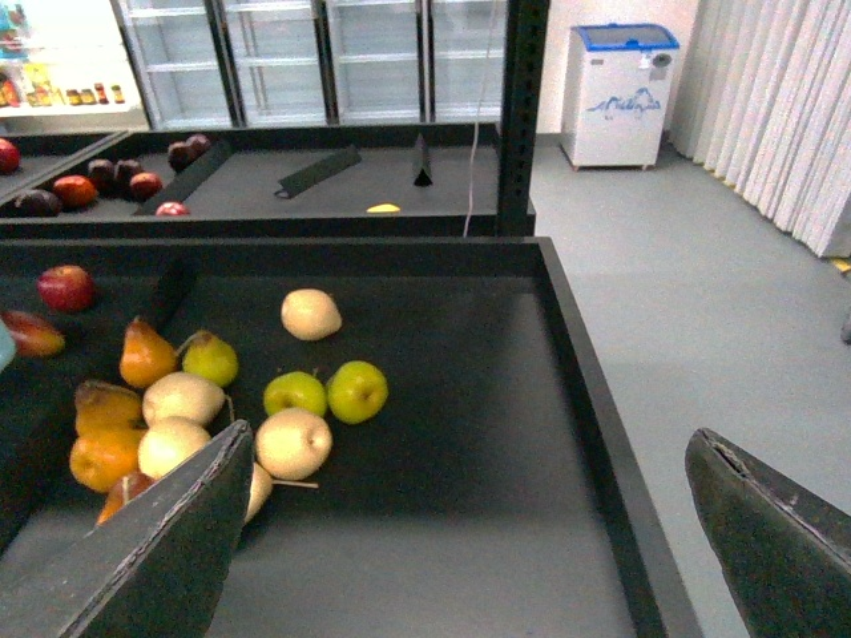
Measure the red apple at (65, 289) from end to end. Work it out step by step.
True span ≈ 8.4 cm
Edges: (65, 265), (65, 313)
Span in the image = 313 − 265 = 48 px
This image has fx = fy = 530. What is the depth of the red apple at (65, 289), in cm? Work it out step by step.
Depth = focal length × true span ÷ span in the image = 530 × 8.4 ÷ 48 = 92.8 cm
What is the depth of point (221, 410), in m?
0.693
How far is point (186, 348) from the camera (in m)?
0.775
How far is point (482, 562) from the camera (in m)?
0.514
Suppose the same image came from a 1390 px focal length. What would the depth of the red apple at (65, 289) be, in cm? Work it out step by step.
Depth = focal length × true span ÷ span in the image = 1390 × 8.4 ÷ 48 = 243.2 cm
